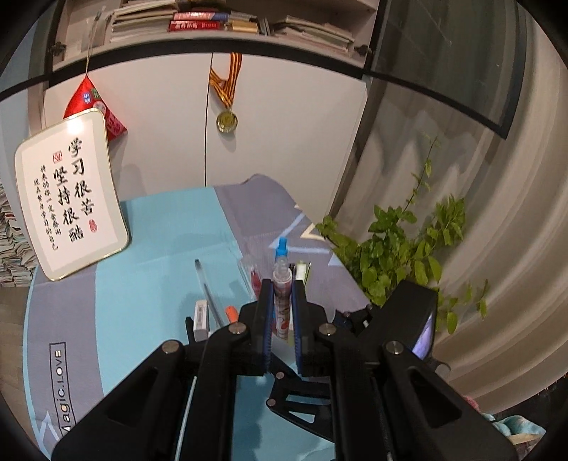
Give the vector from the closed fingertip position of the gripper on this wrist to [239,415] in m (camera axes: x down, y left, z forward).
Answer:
(0.161, 0.049, 0.036)

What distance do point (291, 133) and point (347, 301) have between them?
1.776ft

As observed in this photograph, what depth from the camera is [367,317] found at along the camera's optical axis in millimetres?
205

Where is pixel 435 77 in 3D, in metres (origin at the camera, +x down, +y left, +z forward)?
(-0.466, -0.453, 0.413)

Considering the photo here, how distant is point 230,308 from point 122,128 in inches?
20.70

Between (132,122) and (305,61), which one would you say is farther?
(305,61)

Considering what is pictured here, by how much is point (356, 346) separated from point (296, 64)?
66.7cm

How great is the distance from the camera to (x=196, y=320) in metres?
0.227

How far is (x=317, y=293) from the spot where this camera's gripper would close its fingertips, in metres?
0.195

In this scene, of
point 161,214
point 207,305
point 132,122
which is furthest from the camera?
point 132,122

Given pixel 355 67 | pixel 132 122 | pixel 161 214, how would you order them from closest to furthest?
1. pixel 161 214
2. pixel 132 122
3. pixel 355 67

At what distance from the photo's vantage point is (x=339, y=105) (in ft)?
2.061

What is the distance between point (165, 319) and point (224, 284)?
9.9cm

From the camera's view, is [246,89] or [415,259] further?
[415,259]

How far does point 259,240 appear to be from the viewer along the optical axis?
1.215 feet

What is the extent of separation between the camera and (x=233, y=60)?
1.369ft

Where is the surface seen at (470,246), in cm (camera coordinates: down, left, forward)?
(4.6, -54.8, 47.1)

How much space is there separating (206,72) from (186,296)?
522 millimetres

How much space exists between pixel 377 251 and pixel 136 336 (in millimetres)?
514

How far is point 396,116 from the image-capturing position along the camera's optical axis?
0.648 m

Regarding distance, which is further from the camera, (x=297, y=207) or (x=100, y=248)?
(x=297, y=207)

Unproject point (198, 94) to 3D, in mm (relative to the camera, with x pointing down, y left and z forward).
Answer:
(-358, 225, 452)

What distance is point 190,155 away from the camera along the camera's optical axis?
0.563 metres

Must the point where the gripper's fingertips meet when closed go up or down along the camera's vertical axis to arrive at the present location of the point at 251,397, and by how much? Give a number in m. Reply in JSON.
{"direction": "down", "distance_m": 0.147}

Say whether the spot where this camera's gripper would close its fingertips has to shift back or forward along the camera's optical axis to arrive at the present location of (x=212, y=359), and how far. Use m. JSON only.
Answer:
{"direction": "back", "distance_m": 0.072}

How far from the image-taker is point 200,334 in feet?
0.696

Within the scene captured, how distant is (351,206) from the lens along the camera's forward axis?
96.4 centimetres
